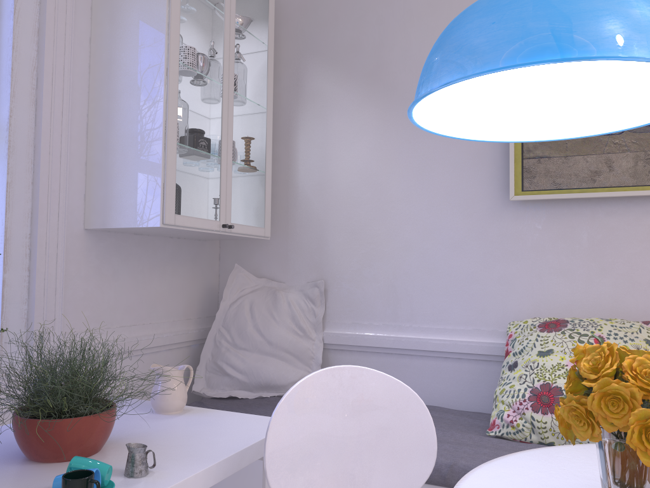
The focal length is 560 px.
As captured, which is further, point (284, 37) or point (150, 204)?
point (284, 37)

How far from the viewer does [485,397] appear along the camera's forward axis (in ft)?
8.20

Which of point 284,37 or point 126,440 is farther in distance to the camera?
point 284,37

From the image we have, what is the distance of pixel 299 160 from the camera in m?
2.94

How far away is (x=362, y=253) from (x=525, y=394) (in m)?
1.05

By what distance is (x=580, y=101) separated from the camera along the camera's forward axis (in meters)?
1.36

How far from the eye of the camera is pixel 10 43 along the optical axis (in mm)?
2018

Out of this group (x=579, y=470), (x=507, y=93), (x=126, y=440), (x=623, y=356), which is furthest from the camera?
(x=126, y=440)

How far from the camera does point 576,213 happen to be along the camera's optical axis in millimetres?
2388

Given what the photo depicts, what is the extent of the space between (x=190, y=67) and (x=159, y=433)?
1416 millimetres

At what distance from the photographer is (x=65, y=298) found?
2169 millimetres

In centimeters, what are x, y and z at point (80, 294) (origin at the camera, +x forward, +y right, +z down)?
(223, -97, 20)

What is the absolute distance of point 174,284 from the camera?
2.76 meters

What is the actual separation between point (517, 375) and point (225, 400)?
4.24 ft

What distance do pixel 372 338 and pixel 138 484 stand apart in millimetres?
1633

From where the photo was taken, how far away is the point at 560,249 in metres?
2.41

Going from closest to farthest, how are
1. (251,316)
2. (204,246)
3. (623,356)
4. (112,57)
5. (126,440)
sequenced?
(623,356) → (126,440) → (112,57) → (251,316) → (204,246)

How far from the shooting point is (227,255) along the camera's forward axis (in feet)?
10.1

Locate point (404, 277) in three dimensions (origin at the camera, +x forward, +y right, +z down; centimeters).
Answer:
(268, 38, 16)

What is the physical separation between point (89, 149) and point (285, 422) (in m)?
1.52

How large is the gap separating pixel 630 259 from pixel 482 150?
764mm

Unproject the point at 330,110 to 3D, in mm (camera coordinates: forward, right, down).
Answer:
(2883, 28, -684)

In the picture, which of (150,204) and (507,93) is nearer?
(507,93)
